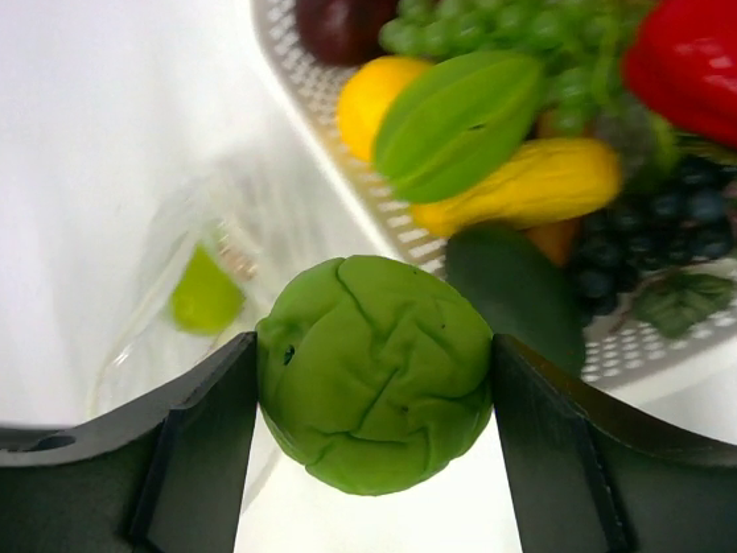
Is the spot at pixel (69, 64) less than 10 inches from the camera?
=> no
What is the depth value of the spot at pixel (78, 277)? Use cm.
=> 54.6 centimeters
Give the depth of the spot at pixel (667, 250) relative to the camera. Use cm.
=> 26.5 centimeters
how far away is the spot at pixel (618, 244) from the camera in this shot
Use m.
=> 0.274 meters
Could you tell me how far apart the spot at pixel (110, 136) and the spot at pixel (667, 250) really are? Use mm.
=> 492 millimeters
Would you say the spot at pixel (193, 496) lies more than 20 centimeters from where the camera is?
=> no
